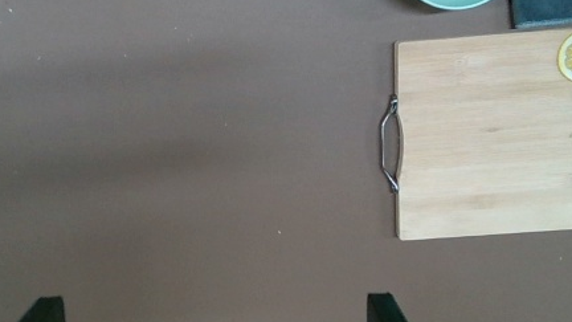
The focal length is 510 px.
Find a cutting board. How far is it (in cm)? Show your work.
Pixel: (506, 143)
Edge pixels: (529, 32), (538, 231)
Size in pixels = √((538 − 529)² + (231 − 32)²) = 199 px
Real size ≈ 23.5 cm
Distance from the camera = focal length × real size ÷ size in pixels = 510 × 23.5 ÷ 199 = 60.2 cm
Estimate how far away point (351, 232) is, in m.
0.62
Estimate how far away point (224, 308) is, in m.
0.65
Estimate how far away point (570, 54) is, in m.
0.55
